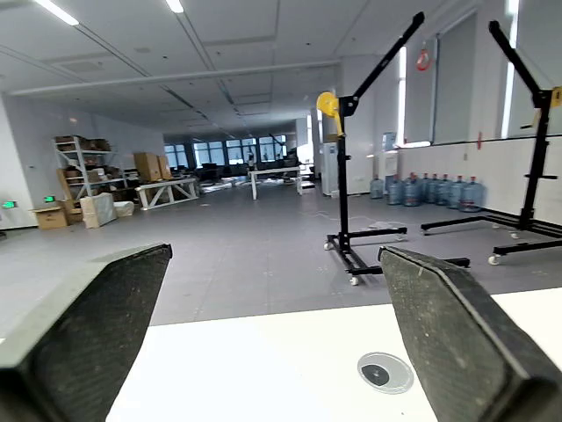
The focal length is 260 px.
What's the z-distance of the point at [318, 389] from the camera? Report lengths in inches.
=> approximately 11.4 inches
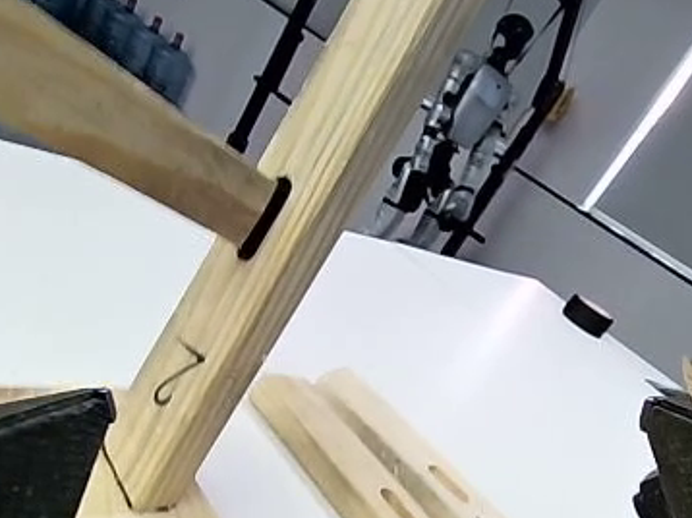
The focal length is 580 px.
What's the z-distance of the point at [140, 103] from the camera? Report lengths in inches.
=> approximately 7.2 inches
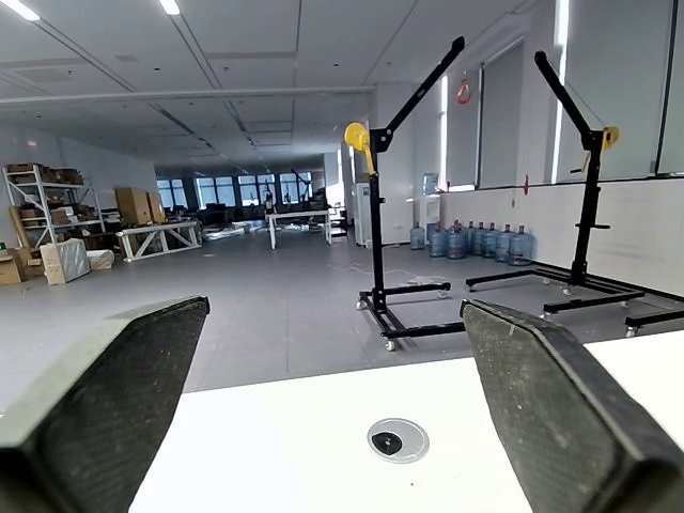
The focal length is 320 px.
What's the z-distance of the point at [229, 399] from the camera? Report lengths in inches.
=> approximately 15.7 inches
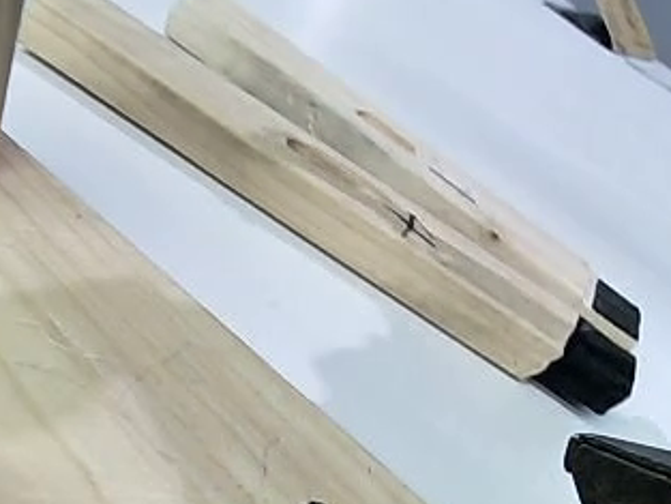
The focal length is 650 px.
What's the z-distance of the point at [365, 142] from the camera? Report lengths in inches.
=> approximately 10.2 inches
